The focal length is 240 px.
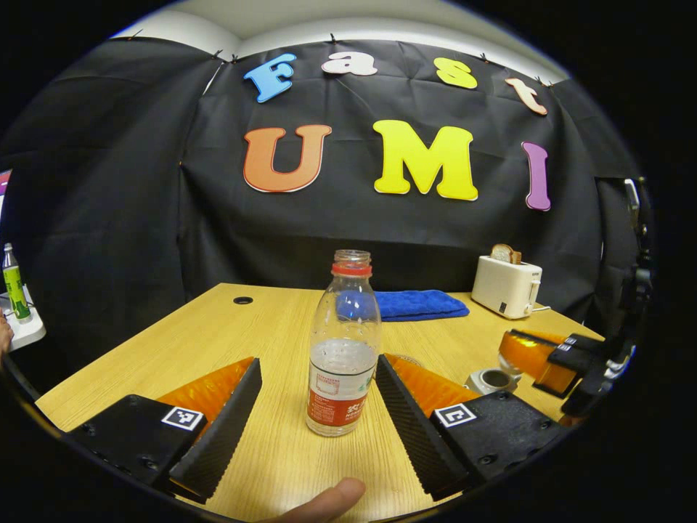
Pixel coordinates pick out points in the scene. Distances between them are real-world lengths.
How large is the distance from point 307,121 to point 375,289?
0.657m

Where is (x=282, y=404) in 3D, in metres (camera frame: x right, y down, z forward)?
(-0.069, 0.182, 0.205)

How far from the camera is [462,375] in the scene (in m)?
0.276

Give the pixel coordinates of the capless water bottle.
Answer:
[343, 348]

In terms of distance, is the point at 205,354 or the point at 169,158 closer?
the point at 205,354

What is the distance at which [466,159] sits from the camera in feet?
2.067

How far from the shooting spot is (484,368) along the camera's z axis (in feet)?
0.951

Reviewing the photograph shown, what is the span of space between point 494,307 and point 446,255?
236 millimetres

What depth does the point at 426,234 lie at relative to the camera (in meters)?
0.662

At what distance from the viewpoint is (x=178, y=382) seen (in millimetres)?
193

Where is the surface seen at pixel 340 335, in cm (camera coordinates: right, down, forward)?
(-0.5, 5.5, 14.4)

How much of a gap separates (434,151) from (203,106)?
34.41 inches

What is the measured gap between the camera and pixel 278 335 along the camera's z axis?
0.378 m

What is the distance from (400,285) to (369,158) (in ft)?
1.455

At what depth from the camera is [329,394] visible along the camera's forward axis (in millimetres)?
145

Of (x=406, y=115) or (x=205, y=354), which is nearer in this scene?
(x=205, y=354)

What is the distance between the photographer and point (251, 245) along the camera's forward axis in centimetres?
68.1

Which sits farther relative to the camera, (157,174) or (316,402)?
(157,174)
